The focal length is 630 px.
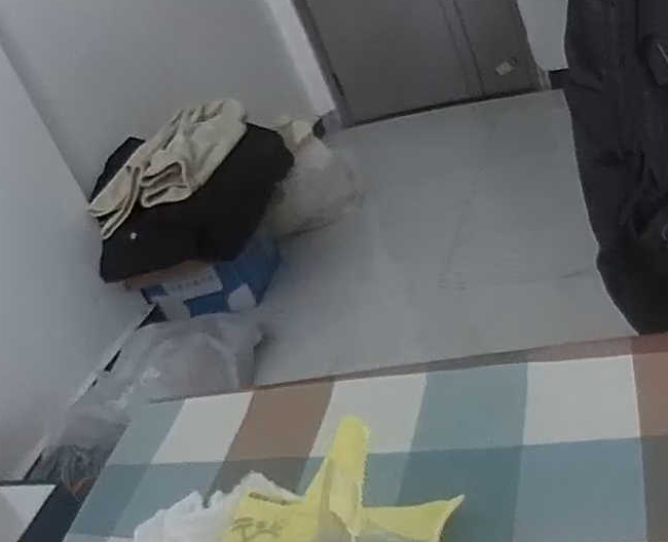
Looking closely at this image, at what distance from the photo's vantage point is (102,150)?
156.2 cm

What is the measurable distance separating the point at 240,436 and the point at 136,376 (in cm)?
85.4

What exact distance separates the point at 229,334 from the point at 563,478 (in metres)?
1.035

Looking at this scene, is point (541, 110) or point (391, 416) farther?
point (541, 110)

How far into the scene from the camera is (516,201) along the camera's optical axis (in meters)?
1.570

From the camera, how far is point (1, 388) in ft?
3.779

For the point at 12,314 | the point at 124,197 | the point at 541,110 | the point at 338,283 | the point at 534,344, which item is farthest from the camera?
the point at 541,110

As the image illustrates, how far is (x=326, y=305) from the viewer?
1.429 meters

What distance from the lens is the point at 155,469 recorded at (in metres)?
0.408

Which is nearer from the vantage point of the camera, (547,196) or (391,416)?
(391,416)

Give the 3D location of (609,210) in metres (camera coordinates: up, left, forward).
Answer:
(0.060, -0.228, 0.499)

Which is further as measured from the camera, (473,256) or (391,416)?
(473,256)

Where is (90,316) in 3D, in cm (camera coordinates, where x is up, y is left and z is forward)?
(-8.7, 56.3, 140.4)

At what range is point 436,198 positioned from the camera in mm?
1754

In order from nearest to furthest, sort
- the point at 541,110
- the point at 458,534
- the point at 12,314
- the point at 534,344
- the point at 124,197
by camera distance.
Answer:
the point at 458,534 → the point at 534,344 → the point at 12,314 → the point at 124,197 → the point at 541,110

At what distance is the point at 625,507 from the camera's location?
0.256m

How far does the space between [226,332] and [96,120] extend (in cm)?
72.1

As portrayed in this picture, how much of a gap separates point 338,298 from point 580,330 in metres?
0.571

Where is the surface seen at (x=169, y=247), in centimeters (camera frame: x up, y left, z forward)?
(5.9, 35.2, 134.3)

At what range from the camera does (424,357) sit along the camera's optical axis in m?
1.139

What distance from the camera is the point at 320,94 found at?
106.11 inches

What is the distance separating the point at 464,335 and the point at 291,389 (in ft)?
2.552

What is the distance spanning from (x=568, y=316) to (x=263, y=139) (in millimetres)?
851
